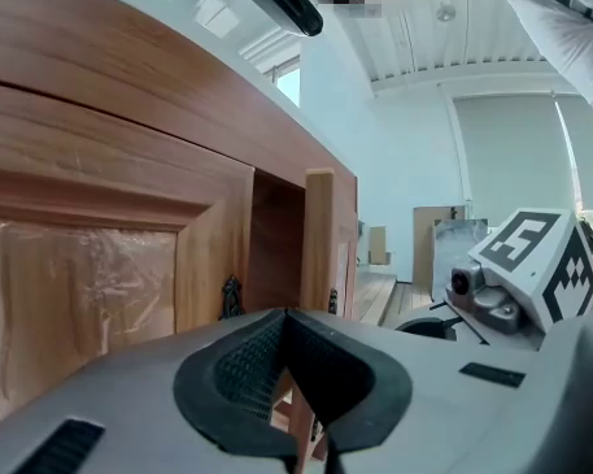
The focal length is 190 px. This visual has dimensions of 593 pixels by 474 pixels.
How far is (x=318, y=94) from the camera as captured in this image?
10.628 feet

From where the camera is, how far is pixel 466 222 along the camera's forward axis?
1742 millimetres

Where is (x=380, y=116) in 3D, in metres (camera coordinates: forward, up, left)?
(2.676, 1.903, -1.388)

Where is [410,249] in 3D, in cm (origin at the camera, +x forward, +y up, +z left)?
(257.2, -20.6, -160.0)

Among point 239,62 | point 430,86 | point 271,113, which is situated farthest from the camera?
point 430,86

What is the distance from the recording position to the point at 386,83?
2.463m

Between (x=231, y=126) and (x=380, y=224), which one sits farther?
(x=380, y=224)

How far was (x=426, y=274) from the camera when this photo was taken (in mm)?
2440

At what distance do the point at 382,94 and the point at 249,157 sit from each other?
3.625 metres

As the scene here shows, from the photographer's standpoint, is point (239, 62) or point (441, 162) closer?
point (239, 62)

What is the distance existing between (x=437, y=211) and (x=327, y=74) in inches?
127.08

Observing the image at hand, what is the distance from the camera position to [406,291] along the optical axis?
83.84 inches

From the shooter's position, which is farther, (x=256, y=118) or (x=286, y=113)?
(x=286, y=113)

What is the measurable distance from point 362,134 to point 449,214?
5.882 ft

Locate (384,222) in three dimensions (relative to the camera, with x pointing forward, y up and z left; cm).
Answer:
(275.4, 19.2, -129.5)

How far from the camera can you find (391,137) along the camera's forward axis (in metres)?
2.634

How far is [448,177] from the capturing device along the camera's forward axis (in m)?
2.263

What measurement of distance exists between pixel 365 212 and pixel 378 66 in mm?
2314

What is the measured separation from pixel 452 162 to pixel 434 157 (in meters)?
0.265

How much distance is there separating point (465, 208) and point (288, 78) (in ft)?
15.503

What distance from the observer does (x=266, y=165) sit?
0.579 feet

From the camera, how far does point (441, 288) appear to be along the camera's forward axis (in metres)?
1.876

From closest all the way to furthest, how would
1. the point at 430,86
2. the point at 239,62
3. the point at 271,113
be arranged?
the point at 239,62
the point at 271,113
the point at 430,86
